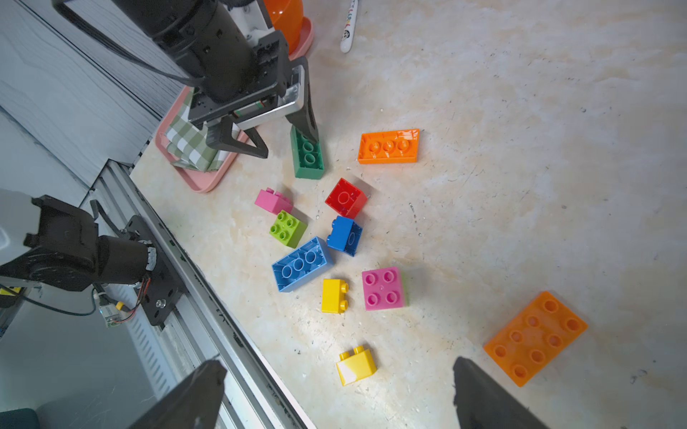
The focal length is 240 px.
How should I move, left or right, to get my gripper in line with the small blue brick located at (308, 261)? left
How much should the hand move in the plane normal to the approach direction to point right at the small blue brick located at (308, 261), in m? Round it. left 0.03 meters and down 0.06 meters
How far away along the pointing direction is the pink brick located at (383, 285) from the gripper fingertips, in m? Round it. 0.10 meters
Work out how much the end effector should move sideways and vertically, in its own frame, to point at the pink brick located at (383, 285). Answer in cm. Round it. right 4 centimeters and down 4 centimeters
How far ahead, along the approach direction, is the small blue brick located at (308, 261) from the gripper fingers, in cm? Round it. 15 centimeters
